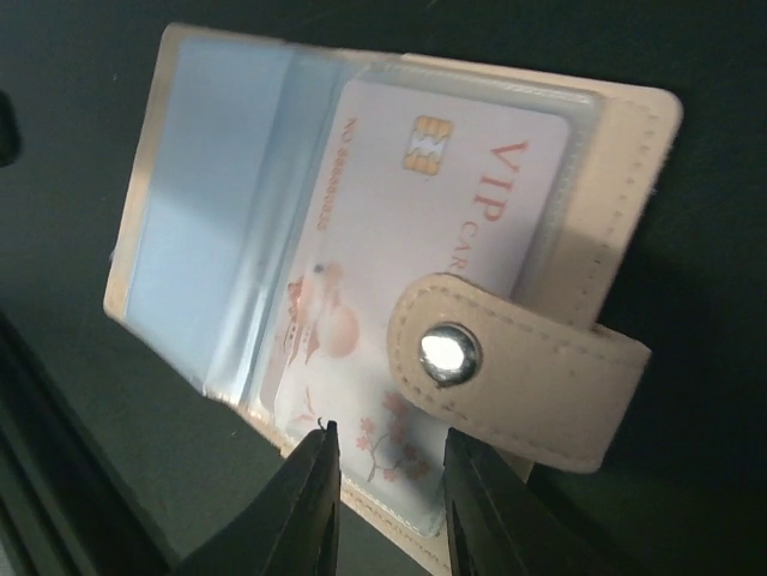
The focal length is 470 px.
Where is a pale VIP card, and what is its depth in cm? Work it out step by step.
Location: (435, 183)
Endpoints: (341, 457), (461, 99)
Apparent size = sqrt((461 - 341)**2 + (457 - 99)**2) = 378 px
Actual size ~ 8.6 cm
Depth = focal length * actual size / apparent size = 470 * 8.6 / 378 = 10.7 cm
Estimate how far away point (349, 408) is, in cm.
11.2
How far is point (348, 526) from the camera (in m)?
0.118
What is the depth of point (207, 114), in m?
0.144
